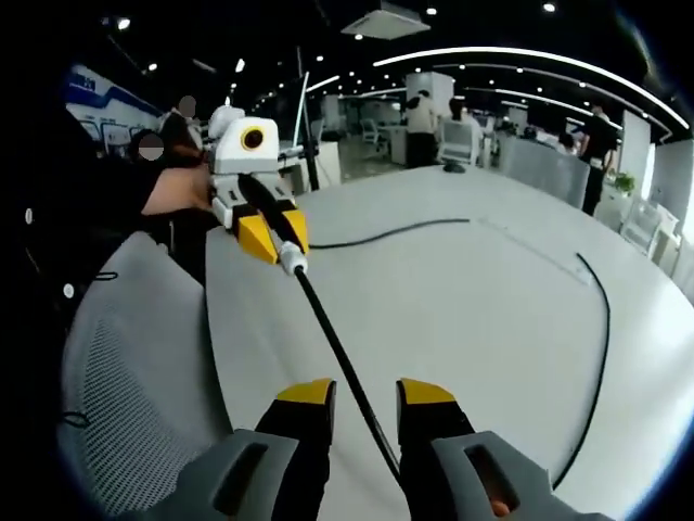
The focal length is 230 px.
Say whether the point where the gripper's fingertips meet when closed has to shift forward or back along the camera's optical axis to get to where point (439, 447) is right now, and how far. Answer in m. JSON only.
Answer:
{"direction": "back", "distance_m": 0.077}

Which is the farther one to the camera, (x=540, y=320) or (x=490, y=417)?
(x=540, y=320)

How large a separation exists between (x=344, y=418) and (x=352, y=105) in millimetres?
5782

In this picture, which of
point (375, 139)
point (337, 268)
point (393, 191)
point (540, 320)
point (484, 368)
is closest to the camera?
point (484, 368)

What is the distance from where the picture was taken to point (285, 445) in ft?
0.173

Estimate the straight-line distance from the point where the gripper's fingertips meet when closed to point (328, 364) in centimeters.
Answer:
12.2

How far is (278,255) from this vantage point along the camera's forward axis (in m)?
0.167

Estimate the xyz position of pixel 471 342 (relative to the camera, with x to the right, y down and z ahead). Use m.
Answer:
(0.135, 0.085, 0.237)

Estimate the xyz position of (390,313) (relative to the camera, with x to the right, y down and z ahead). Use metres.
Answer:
(0.044, 0.055, 0.286)

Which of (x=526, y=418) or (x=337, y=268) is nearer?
(x=526, y=418)

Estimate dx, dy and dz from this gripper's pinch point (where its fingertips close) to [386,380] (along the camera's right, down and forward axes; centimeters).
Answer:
(2.7, 5.1, 8.9)

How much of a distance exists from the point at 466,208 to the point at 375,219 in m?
0.248

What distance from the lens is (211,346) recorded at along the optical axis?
278 mm

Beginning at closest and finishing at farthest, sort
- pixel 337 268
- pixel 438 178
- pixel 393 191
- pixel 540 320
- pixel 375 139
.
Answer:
pixel 540 320 < pixel 337 268 < pixel 393 191 < pixel 438 178 < pixel 375 139

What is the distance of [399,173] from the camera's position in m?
0.835

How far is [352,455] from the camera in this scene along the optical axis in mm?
153

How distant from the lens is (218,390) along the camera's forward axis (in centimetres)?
22.3

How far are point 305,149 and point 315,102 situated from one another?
4941 millimetres

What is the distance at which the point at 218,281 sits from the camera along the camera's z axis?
0.367 m

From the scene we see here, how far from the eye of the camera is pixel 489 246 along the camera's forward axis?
38.8cm

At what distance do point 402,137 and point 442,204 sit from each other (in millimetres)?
3667

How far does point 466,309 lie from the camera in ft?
0.910

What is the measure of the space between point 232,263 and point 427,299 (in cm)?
36.4

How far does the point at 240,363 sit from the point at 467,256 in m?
0.385

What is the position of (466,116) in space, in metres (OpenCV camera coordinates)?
(1.380, -1.913, 2.157)

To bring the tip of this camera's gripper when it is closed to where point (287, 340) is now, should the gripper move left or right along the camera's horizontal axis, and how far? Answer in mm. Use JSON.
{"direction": "left", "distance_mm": 87}

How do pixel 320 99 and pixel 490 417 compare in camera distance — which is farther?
pixel 320 99
